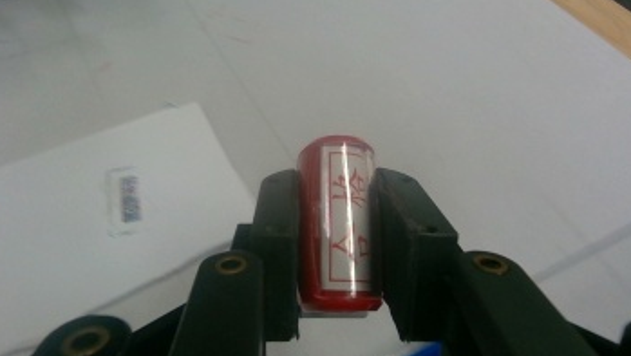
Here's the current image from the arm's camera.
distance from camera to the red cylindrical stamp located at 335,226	8.9 centimetres
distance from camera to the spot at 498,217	24.4 centimetres
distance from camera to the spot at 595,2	40.1 centimetres
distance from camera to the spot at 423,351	18.4 centimetres
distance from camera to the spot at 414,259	7.4 centimetres
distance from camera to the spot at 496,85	30.4 centimetres
